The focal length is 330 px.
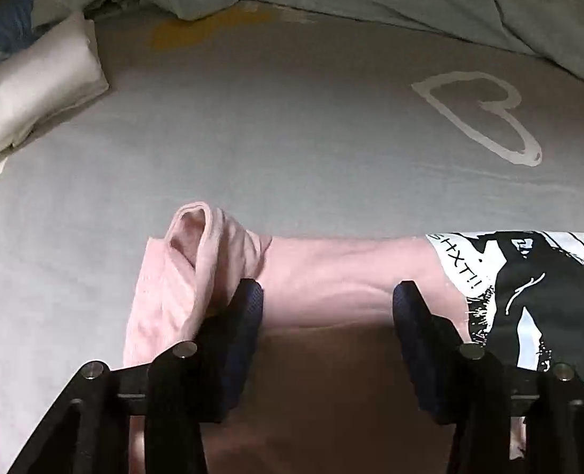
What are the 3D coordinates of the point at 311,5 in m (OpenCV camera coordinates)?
(0.017, -0.276, 0.318)

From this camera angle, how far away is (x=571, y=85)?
25.4cm

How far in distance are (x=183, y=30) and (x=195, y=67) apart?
102mm

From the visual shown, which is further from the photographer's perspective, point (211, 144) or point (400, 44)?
point (400, 44)

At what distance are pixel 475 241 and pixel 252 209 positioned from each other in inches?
3.91

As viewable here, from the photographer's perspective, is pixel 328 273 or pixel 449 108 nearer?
pixel 328 273

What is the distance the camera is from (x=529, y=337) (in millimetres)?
95

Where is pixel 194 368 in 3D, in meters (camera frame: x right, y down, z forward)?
(-0.025, 0.034, 0.076)

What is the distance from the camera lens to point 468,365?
7.0 centimetres

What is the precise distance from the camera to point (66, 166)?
165mm

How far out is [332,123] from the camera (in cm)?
18.7

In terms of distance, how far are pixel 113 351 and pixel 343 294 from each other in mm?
93

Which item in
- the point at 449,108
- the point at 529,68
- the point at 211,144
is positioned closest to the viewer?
the point at 211,144

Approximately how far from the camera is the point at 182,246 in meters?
0.119

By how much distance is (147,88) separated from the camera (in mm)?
211

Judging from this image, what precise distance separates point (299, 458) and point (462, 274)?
0.297 ft

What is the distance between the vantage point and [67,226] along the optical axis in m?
0.141

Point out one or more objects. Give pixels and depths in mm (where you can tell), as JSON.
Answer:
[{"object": "pink T-shirt", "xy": [336, 275], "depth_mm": 123}, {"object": "pale bed sheet", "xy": [272, 148], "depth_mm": 172}, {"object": "folded white cloth", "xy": [22, 105]}, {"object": "bunched sleeve", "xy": [197, 243], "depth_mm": 120}]
